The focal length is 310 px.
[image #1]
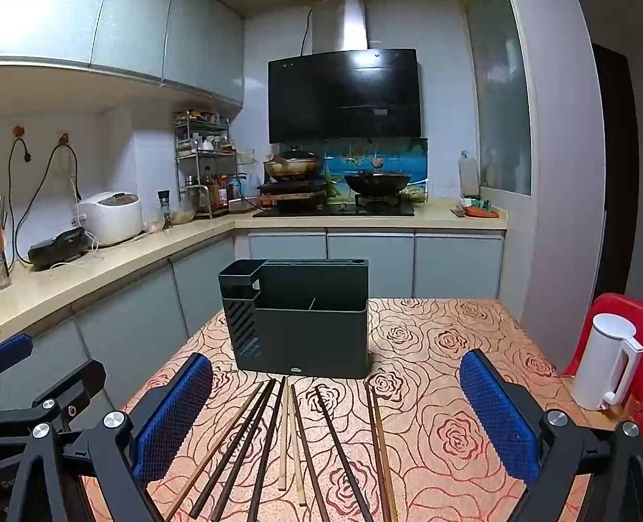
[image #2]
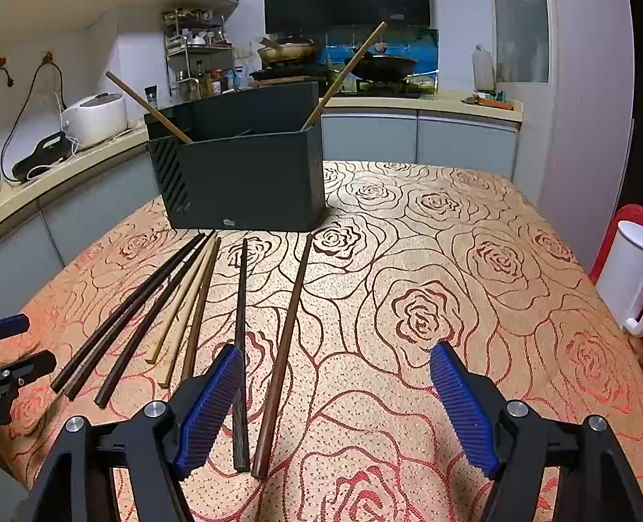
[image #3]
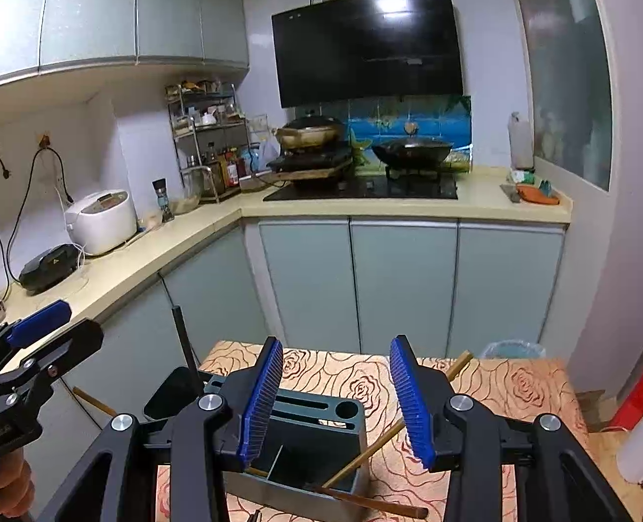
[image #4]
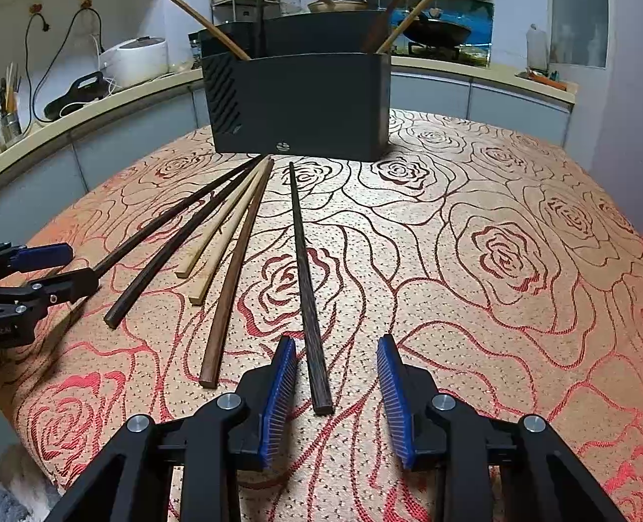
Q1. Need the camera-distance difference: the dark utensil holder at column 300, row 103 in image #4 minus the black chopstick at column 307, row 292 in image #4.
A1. 128 millimetres

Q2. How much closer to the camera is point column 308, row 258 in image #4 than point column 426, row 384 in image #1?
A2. 216 millimetres

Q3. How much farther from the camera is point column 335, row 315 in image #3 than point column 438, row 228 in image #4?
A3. 1037 millimetres

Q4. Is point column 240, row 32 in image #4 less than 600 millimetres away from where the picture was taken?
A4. yes

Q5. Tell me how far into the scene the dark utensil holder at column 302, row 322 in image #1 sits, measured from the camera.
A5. 413 millimetres

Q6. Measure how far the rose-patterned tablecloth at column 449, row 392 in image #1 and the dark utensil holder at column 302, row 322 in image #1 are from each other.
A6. 229 millimetres

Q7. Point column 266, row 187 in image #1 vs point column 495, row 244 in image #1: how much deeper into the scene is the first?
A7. 336 millimetres

